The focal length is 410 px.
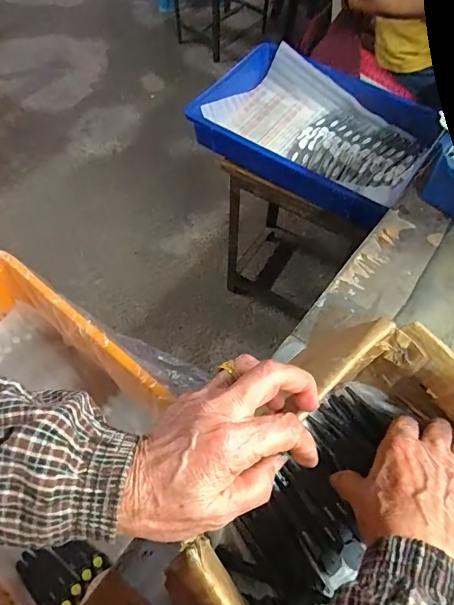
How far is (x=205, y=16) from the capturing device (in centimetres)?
203.2

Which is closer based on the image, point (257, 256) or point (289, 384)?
point (289, 384)

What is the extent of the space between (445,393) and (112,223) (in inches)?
49.43

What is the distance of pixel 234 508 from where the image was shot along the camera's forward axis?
22.7cm

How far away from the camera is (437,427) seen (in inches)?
12.26

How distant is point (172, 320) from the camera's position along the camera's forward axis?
120.0 centimetres

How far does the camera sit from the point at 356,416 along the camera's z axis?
0.367 metres

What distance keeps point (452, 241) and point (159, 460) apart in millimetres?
470

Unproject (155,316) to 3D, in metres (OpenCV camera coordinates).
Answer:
(-0.209, 0.041, 1.201)

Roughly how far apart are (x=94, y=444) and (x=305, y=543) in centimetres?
19.8

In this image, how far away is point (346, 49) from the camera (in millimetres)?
1088

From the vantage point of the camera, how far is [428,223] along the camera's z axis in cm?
54.2

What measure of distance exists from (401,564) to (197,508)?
0.355ft

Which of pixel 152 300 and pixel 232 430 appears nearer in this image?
pixel 232 430

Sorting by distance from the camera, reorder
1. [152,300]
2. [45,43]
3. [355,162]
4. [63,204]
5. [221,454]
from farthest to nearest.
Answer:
[45,43] > [63,204] > [152,300] > [355,162] > [221,454]

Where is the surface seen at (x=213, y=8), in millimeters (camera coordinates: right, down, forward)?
(-63, -1386, 1951)

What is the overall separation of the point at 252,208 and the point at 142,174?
46.9 centimetres

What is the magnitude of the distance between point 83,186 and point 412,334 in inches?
55.08

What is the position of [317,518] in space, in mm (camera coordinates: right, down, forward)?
(73, 175, 334)

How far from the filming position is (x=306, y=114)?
89.9cm

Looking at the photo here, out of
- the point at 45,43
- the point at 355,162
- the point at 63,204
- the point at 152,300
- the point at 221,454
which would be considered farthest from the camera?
the point at 45,43

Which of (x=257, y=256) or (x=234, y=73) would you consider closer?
(x=234, y=73)

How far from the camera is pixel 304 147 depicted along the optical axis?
0.825m
